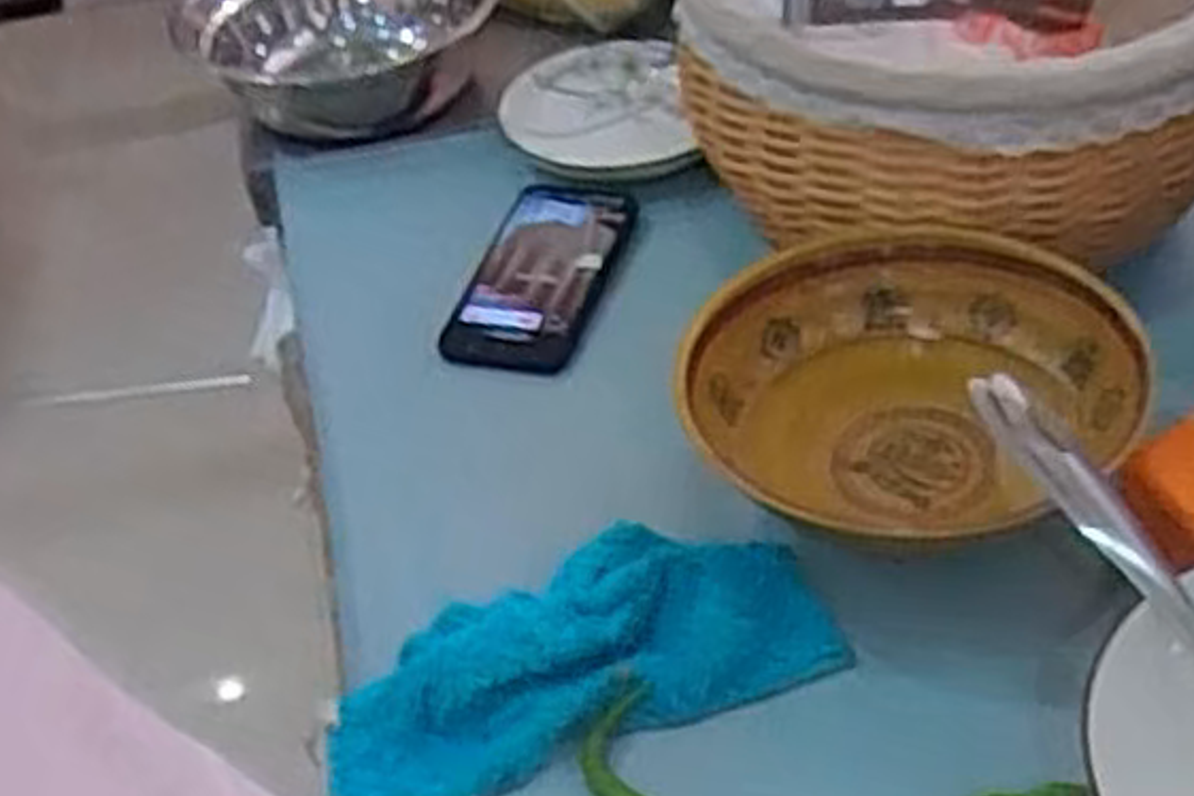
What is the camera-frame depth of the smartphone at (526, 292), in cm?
83.7
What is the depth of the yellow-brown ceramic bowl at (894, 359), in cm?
70.0
